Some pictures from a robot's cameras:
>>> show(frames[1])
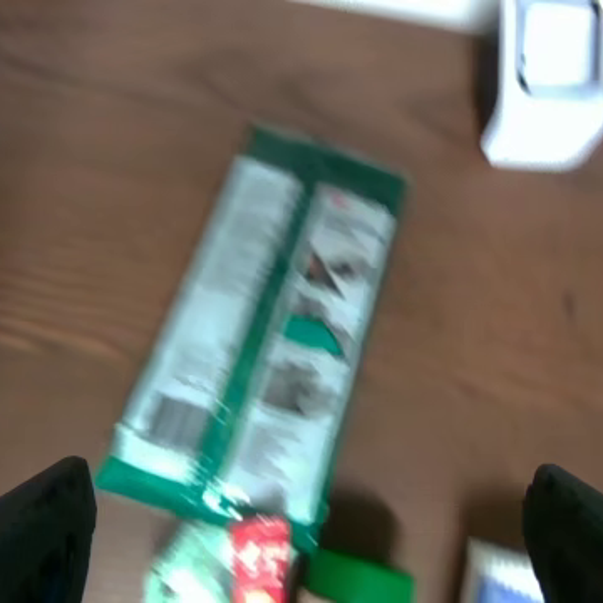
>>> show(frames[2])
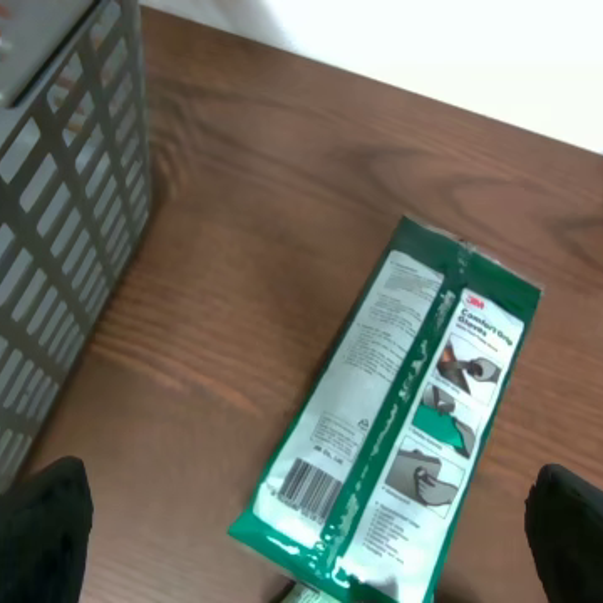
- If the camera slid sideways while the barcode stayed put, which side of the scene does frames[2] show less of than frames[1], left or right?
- right
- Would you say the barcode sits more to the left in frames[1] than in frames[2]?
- yes
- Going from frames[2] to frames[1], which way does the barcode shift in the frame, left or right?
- left
